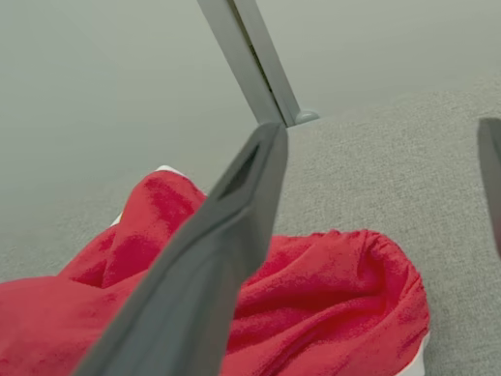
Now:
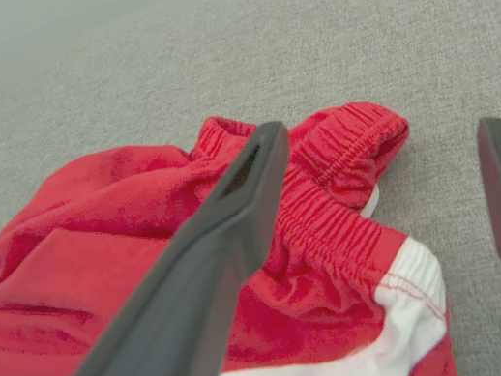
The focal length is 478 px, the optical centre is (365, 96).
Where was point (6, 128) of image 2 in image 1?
[23, 273]
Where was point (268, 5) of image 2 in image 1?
[290, 167]
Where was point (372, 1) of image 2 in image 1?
[385, 168]
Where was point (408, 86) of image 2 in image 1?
[423, 243]
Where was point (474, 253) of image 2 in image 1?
out of view
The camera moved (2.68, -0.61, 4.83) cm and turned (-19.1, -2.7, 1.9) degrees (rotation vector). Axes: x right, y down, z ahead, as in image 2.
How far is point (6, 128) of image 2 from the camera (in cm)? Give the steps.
In image 1: (23, 273)
Lens distortion: too large to triangulate
Estimated depth ≈ 35.5 cm
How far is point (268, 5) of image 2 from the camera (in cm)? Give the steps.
In image 1: (290, 167)
Lens distortion: small
With the camera's turn undone = (290, 167) rotated by (19.1, 2.7, -1.9) degrees = (312, 8)
Shift in x = 312 - 268 = 44 px
Pixels from centre = 312 - 365 = -53 px
Depth = (focal length · move right - pixels from centre · move ahead) / shift = (478 · 2.68 - (-53) · 4.83) / 44 = (1281.04 - (-255.99)) / 44 = 1537.03 / 44 = 34.9 cm
